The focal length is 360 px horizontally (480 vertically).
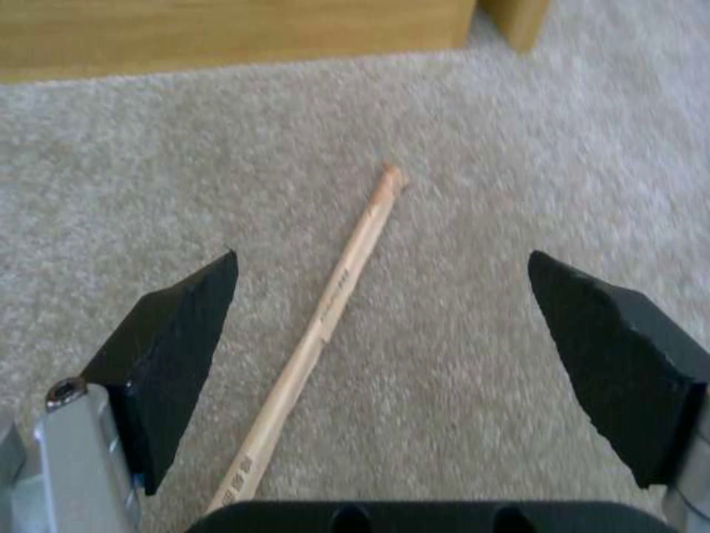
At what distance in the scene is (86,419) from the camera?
0.216 feet

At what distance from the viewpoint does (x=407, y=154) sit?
311 millimetres

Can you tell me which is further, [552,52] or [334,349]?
[552,52]

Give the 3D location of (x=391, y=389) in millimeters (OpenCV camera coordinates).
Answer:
(22, 56, 219)

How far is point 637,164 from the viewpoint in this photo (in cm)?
33.5

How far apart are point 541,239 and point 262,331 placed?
21.8 centimetres

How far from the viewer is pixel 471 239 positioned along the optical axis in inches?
10.89

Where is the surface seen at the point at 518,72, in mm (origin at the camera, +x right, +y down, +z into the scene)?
(172, -154, 380)

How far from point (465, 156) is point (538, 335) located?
0.436ft

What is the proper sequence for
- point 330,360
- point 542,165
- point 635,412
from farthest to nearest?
point 542,165 > point 330,360 > point 635,412

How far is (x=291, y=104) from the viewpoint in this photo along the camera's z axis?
323 millimetres

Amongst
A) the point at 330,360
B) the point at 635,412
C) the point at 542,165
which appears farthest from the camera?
the point at 542,165

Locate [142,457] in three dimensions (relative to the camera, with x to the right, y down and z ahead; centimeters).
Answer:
(-4.6, 3.1, 7.6)

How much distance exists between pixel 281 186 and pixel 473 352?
0.167 m

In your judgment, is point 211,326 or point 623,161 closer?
point 211,326

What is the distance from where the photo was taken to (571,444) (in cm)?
21.4

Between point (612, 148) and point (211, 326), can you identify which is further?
point (612, 148)

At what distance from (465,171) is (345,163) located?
103mm

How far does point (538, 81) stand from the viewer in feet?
1.238

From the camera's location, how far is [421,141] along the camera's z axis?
320mm

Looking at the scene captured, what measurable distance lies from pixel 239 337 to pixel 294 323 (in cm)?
3.5

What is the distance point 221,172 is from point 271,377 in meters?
0.135

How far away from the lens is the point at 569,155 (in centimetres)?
33.1
